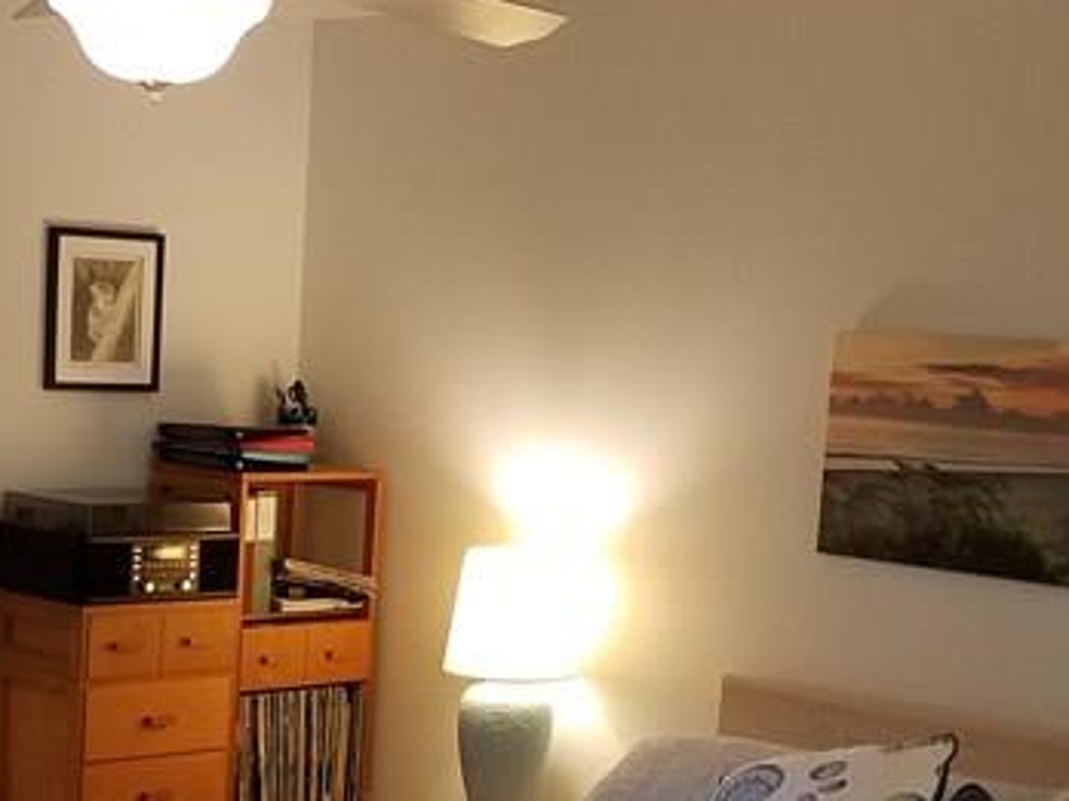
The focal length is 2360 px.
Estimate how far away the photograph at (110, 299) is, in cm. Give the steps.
Edges: (103, 226), (103, 393)
Real size ~ 39.9 cm
Size in pixels = 393 - 226 = 167 px
Depth = focal length * real size / size in pixels = 2360 * 39.9 / 167 = 563.9 cm
